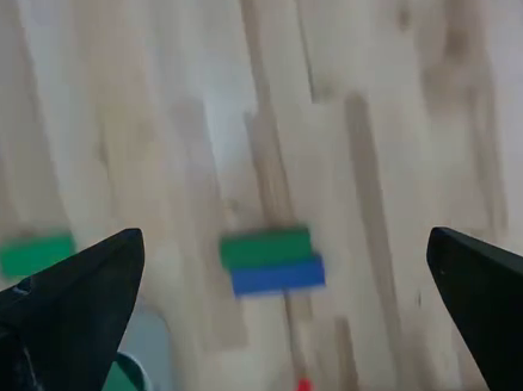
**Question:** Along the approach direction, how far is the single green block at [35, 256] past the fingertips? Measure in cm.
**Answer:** 18.2 centimetres or so.

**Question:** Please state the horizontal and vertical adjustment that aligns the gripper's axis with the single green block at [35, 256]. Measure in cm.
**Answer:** Go 19.6 centimetres left and 11.5 centimetres down.

